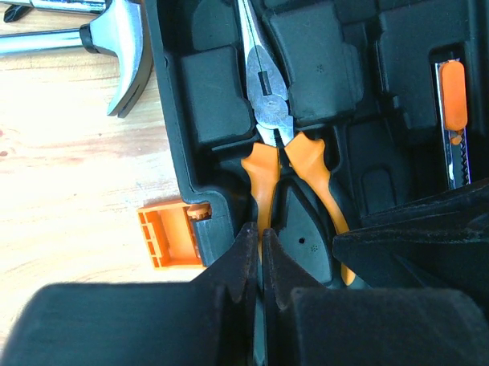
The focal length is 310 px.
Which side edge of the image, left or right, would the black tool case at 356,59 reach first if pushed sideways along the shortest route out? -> right
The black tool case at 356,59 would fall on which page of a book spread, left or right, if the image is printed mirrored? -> left
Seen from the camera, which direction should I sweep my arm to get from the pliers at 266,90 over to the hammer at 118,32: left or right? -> left
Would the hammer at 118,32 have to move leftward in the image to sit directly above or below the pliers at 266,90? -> no
